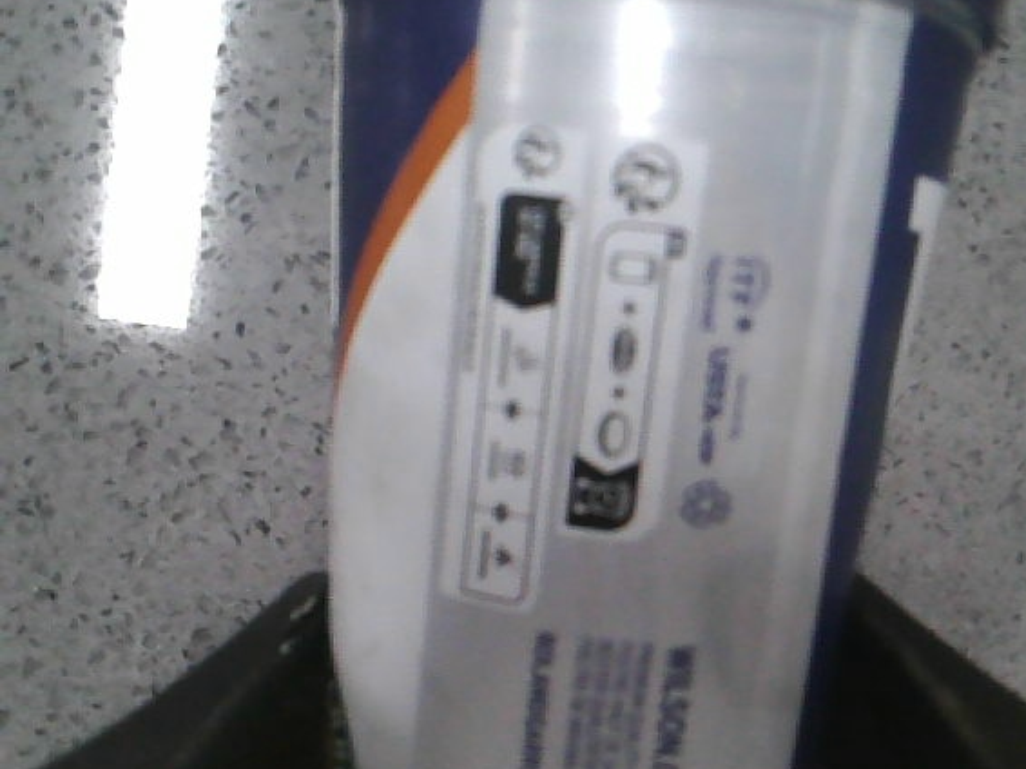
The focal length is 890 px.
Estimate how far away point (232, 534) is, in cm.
17.3
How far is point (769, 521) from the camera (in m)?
0.075
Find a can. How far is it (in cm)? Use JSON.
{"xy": [638, 205], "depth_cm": 6.8}
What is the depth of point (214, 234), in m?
0.164
